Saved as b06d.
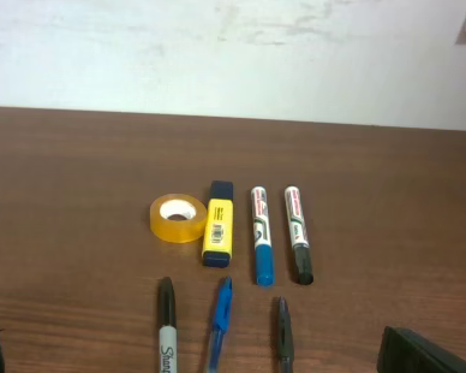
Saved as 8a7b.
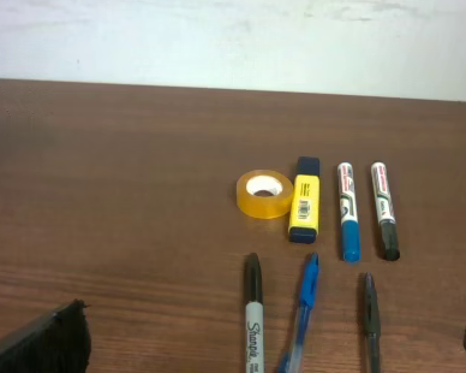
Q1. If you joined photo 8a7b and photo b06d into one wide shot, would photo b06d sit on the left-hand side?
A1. no

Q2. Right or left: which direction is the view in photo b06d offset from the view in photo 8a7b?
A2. right

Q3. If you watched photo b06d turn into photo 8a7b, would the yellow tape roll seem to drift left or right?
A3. right

